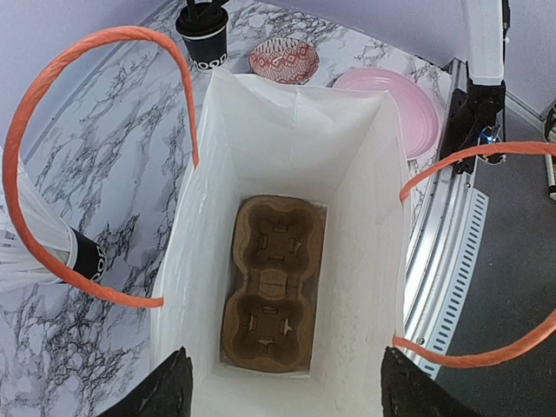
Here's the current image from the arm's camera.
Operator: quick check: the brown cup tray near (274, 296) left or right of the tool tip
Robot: left
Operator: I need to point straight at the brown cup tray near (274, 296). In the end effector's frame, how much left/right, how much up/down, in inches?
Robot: 0.5 to the left and 5.5 down
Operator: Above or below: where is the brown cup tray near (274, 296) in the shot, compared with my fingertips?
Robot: above
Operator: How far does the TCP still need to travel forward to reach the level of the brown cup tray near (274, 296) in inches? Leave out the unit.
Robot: 7.9
